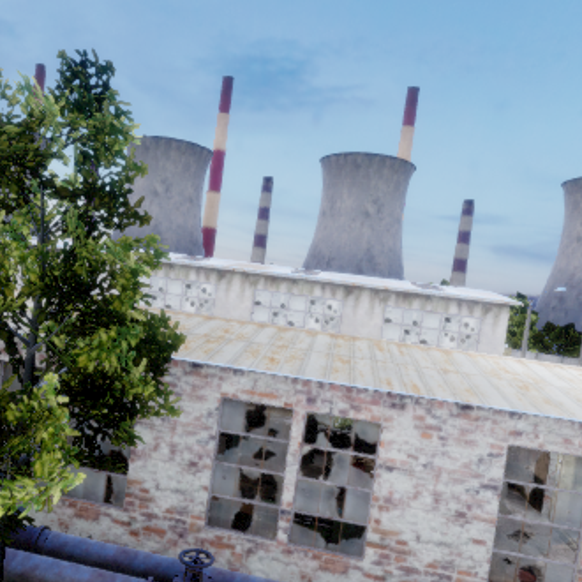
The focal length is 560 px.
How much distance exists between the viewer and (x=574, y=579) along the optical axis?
12312 millimetres

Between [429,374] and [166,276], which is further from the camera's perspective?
[166,276]

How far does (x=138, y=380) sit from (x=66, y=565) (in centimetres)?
396

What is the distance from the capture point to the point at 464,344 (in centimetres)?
4360

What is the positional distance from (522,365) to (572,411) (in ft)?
14.9

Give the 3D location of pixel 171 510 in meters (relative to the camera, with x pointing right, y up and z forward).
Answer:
(-2.87, -5.24, 12.97)

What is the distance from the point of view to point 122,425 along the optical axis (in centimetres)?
1021

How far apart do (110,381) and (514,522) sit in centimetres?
1642

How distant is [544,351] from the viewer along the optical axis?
77760 millimetres

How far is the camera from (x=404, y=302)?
114ft

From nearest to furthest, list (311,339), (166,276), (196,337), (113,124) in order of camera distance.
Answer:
(113,124), (196,337), (311,339), (166,276)

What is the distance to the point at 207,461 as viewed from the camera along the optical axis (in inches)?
509

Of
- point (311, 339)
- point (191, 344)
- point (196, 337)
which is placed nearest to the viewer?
point (191, 344)

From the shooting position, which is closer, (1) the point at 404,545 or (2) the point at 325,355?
(1) the point at 404,545

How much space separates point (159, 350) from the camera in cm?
1004

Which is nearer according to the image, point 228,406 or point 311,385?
point 311,385

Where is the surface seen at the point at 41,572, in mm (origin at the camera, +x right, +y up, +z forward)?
(-4622, -5211, 9793)

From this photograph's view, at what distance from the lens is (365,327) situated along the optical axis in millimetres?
34805

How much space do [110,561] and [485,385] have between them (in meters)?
9.46

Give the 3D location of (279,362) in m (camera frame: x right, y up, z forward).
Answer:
(-0.34, -1.79, 13.75)

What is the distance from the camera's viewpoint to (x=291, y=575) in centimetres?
1269

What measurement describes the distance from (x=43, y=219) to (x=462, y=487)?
10051mm

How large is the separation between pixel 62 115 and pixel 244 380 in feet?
23.1
